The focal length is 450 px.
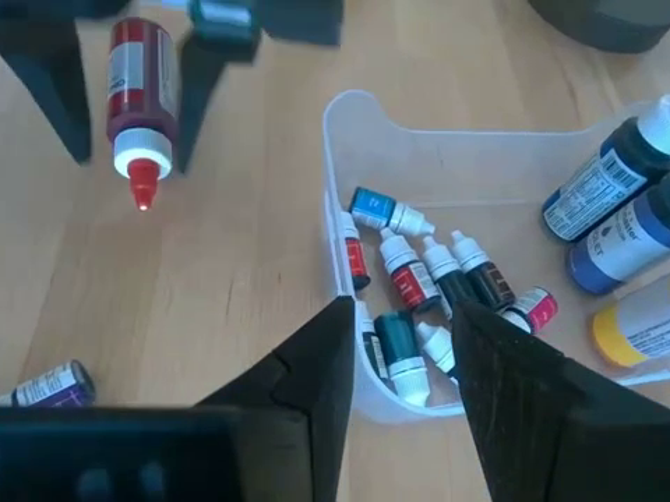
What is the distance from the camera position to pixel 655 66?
1.286ft

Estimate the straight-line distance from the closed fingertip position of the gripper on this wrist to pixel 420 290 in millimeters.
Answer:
121

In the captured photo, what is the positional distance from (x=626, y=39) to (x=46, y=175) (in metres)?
0.453

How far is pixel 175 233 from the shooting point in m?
0.242

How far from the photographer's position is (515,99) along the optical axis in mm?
338

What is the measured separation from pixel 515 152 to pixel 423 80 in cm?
11.6

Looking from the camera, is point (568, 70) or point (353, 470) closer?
point (353, 470)

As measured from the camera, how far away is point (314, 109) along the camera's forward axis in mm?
302

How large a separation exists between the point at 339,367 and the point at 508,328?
1.34 inches

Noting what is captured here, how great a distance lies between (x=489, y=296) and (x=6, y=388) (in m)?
0.223

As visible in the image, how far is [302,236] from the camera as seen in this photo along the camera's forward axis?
25.3 cm

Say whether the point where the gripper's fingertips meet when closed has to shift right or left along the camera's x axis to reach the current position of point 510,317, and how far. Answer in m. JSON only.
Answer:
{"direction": "right", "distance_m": 0.073}

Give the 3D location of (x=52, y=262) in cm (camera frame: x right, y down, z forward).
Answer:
(-13.6, 0.6, 22.5)

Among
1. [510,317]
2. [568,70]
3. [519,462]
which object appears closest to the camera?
[519,462]

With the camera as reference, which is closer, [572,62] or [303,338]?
[303,338]

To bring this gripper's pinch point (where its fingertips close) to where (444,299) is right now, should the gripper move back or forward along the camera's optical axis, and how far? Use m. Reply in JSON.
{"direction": "forward", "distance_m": 0.122}

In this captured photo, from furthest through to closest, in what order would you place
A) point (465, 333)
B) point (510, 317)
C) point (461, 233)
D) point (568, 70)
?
point (568, 70) > point (461, 233) > point (510, 317) > point (465, 333)

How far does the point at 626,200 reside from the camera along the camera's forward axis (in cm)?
23.7

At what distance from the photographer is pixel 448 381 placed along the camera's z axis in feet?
0.731

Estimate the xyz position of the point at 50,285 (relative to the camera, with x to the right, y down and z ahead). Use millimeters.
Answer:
(-133, 16, 220)

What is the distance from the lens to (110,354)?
208 millimetres

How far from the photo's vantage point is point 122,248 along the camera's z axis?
234 mm

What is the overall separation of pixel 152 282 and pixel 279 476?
0.205 metres

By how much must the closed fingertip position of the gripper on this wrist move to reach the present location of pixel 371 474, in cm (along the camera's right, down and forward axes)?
(-0.1, 8.0, 9.0)

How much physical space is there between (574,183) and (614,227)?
37 millimetres

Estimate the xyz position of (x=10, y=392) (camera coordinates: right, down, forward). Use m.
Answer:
(-0.127, 0.056, 0.183)

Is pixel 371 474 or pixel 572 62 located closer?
pixel 371 474
